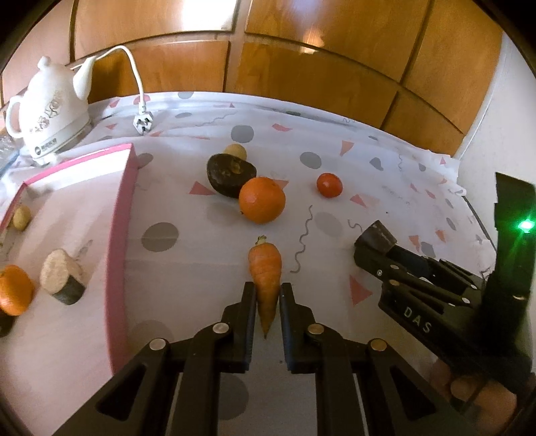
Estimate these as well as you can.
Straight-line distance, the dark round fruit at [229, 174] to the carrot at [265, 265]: 9.4 cm.
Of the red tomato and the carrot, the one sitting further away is the red tomato.
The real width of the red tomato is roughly 3.1 cm.
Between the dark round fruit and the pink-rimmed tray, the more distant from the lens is the dark round fruit.
